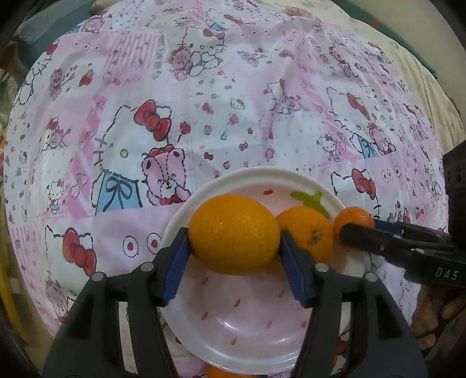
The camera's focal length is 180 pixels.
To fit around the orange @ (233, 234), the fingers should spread 5.5 centimeters.
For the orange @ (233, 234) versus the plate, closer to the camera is the orange.
